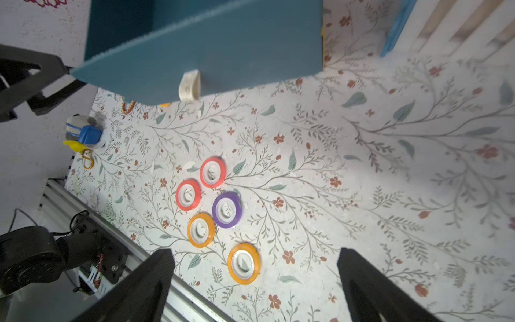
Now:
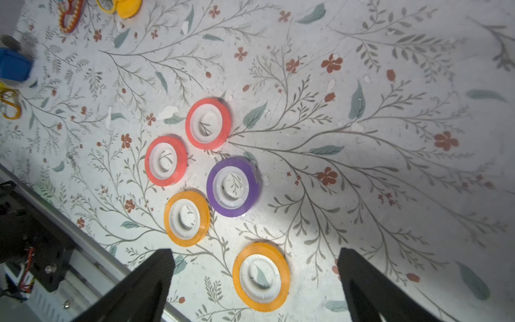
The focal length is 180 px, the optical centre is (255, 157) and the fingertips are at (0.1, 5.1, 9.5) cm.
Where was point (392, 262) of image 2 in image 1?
[313, 250]
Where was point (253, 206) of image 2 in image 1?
[239, 221]
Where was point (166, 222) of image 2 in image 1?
[188, 233]
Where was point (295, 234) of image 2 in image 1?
[262, 237]
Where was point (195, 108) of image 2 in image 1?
[205, 162]
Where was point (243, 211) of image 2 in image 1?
[233, 224]
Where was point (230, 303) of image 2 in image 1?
[227, 282]
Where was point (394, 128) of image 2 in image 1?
[311, 175]
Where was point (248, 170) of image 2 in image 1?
[235, 200]
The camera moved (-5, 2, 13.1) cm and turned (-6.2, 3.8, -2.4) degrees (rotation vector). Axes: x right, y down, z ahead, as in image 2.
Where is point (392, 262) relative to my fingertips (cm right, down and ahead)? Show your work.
Match in image 1: (313, 250)
Lens distortion: small
Corrected for the turn = (313, 250) rotated by (6.2, -3.8, 2.4) degrees = (294, 227)
Shift in x = 294 − 392 = -98 px
Pixels from centre = 294 − 255 = 39 px
Depth = (focal length × move right − pixels from centre × move ahead) / shift = (180 × (-5) − 39 × 13.1) / (-98) = (-900 − 510.9) / (-98) = -1410.9 / (-98) = 14.4 cm
Right of the camera ≈ 11.0 cm
Down from the camera ≈ 7.8 cm
From the fingertips = (right, down, depth) − fingertips = (11.0, 7.8, 14.4) − (0.1, 5.1, 9.5) = (10.9, 2.7, 4.9) cm
If I closed now, would that point be between the fingertips? no
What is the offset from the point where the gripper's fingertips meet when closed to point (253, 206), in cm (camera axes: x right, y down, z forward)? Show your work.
Match in image 1: (239, 221)
Lens distortion: small
Corrected for the turn = (239, 221) rotated by (6.2, -3.8, 2.4) degrees = (225, 199)
Shift in x = 225 − 253 = -28 px
Pixels from centre = 225 − 255 = -30 px
Depth = (focal length × move right − pixels from centre × move ahead) / shift = (180 × (-5) − (-30) × 13.1) / (-28) = (-900 − (-393)) / (-28) = -507 / (-28) = 18.1 cm
Right of the camera ≈ -0.2 cm
Down from the camera ≈ 4.6 cm
From the fingertips = (right, down, depth) − fingertips = (-0.2, 4.6, 18.1) − (0.1, 5.1, 9.5) = (-0.3, -0.5, 8.6) cm
If I closed now, would that point be between the fingertips? no
